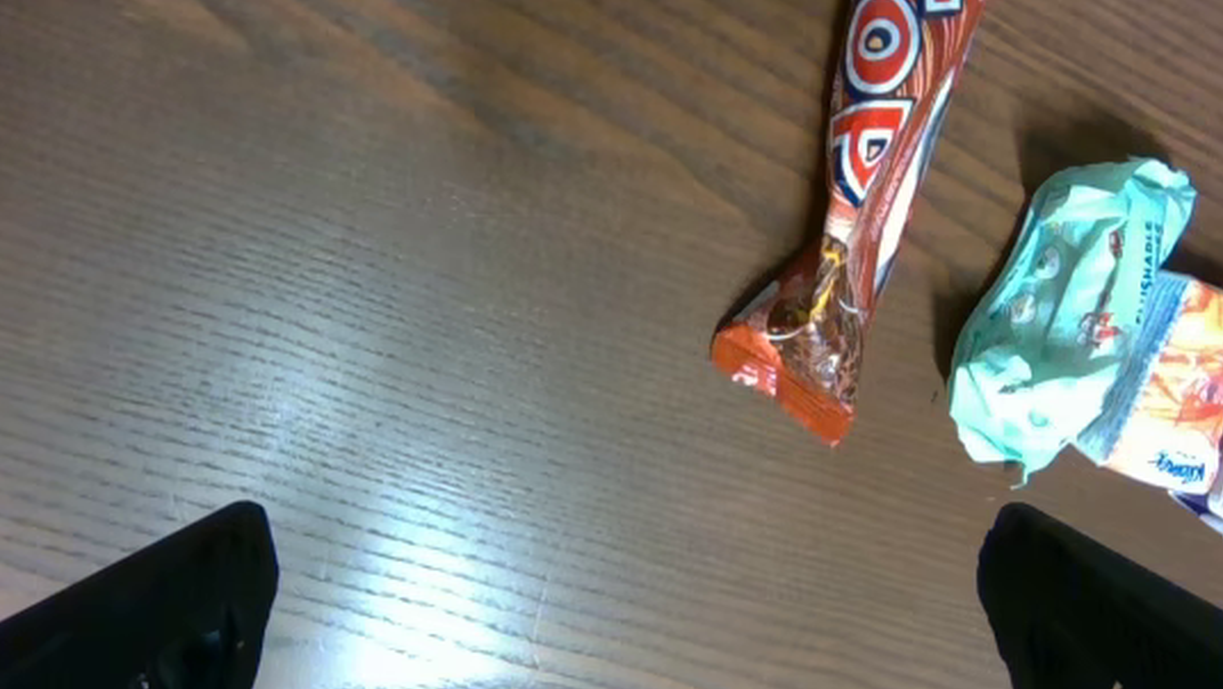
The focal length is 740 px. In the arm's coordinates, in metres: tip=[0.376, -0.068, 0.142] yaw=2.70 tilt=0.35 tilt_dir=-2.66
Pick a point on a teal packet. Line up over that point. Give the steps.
Teal packet: at (1043, 347)
Where the gripper would land: (522, 304)
Error right in the picture ≈ 0.166 m
Error up in the picture ≈ -0.012 m
Picture right, in the arm's axes = (cos(yaw), sin(yaw)) = (cos(2.70), sin(2.70)) = (-0.904, 0.427)
Picture up, in the arm's axes = (-sin(yaw), cos(yaw)) = (-0.427, -0.904)
Move = error right * picture right + error up * picture up = 0.166 * (-0.904, 0.427) + (-0.012) * (-0.427, -0.904) = (-0.145, 0.082) m
New position = tip + move = (0.376, -0.068) + (-0.145, 0.082) = (0.231, 0.014) m
Length of the move = sqrt((-0.145)^2 + 0.082^2) = 0.167 m
Already lined up (within 0.02 m)? 0.167 >= 0.02, so no
